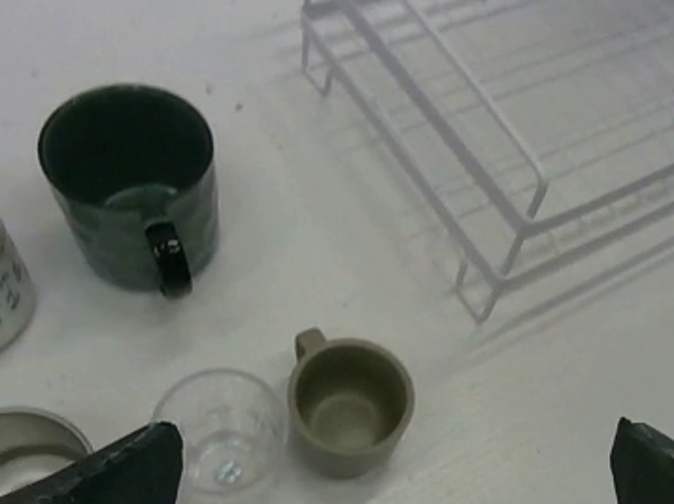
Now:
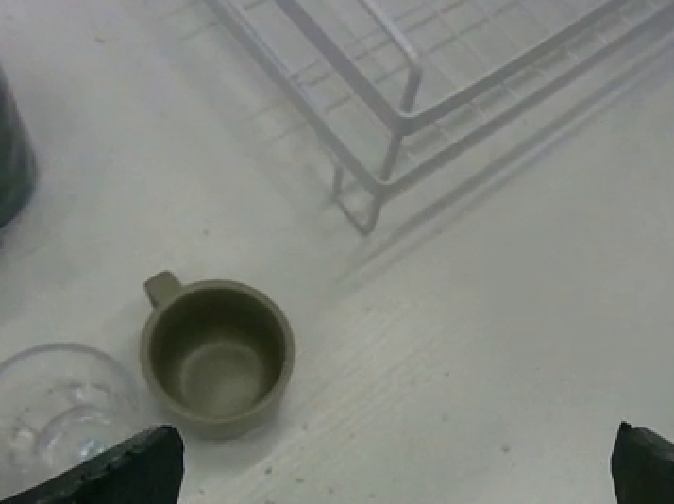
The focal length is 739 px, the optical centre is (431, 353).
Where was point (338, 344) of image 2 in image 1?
[447, 412]
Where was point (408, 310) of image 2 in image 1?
[510, 391]
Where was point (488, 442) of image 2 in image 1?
out of view
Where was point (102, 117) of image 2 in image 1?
[275, 206]
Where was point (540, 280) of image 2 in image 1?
[631, 380]
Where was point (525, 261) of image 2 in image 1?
[618, 362]
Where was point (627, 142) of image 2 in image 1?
out of view
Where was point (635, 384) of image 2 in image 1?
out of view
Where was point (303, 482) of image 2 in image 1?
out of view
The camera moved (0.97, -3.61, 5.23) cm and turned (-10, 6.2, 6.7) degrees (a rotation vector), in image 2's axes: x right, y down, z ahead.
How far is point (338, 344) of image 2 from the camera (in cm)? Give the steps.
Match in image 1: (447, 412)
Lens distortion: small
Corrected for the turn = (447, 412) rotated by (10, -6.2, -6.7) degrees = (366, 285)
Parallax in y = 285 - 344 = -59 px
Pixels from centre = 285 - 353 = -68 px
Depth = (focal length · move down - pixels from centre · move ahead) / parallax = (739 · (-3.61) - (-68) · 5.23) / (-59) = (-2667.79 - (-355.64)) / (-59) = -2312.15 / (-59) = 39.2 cm
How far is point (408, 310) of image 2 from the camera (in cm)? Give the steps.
Match in image 1: (510, 391)
Lens distortion: small
Corrected for the turn = (510, 391) rotated by (10, -6.2, -6.7) degrees = (426, 257)
Parallax in y = 257 - 310 = -53 px
Pixels from centre = 257 - 353 = -96 px
Depth = (focal length · move down - pixels from centre · move ahead) / parallax = (739 · (-3.61) - (-96) · 5.23) / (-53) = (-2667.79 - (-502.08)) / (-53) = -2165.71 / (-53) = 40.9 cm
